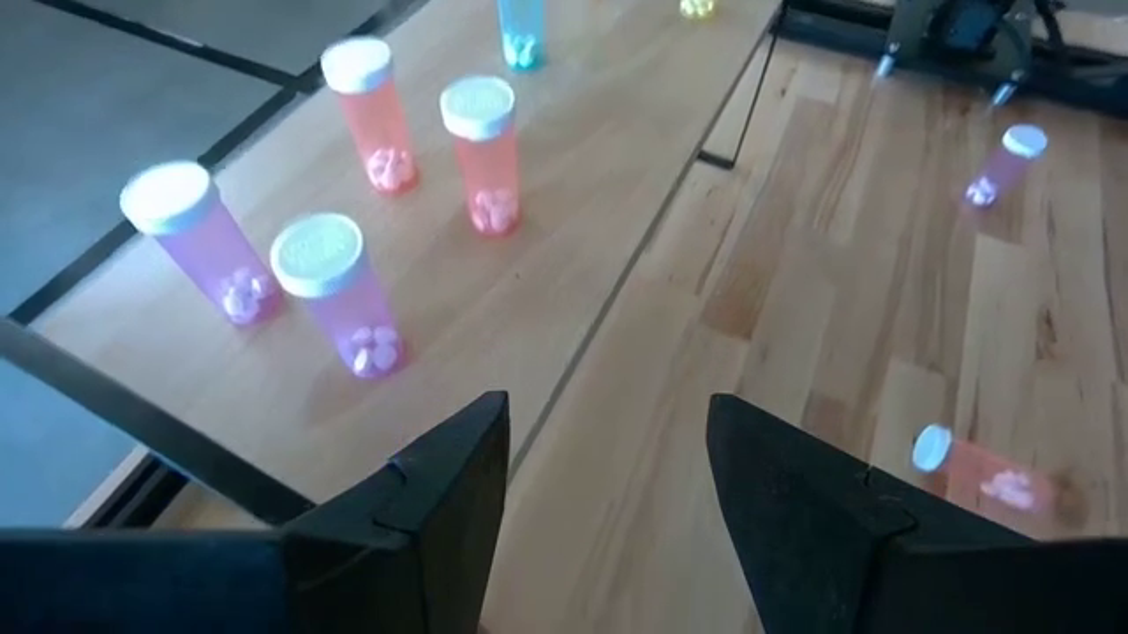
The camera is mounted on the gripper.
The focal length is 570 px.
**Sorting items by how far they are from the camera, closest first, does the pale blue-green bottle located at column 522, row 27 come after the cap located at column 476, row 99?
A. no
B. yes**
B. yes

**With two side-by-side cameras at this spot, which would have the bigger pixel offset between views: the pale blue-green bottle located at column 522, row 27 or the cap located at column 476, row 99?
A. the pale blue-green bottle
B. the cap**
B. the cap

